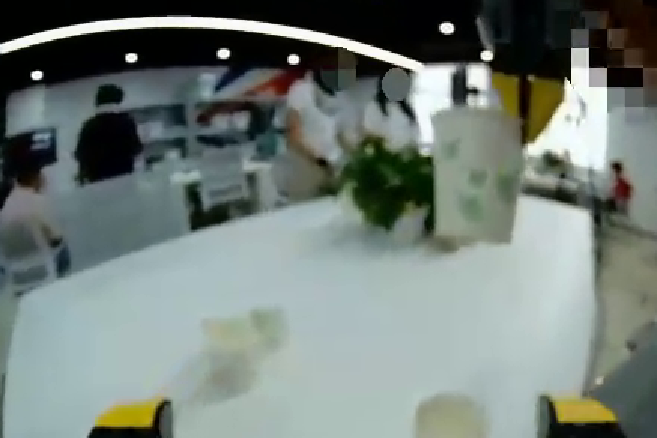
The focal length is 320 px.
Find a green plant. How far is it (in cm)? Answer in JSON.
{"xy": [390, 182], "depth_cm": 76.9}
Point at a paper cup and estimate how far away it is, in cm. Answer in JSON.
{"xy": [480, 158], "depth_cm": 17.1}
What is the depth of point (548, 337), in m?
0.491
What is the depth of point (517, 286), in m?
0.676
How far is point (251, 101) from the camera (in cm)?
523.1
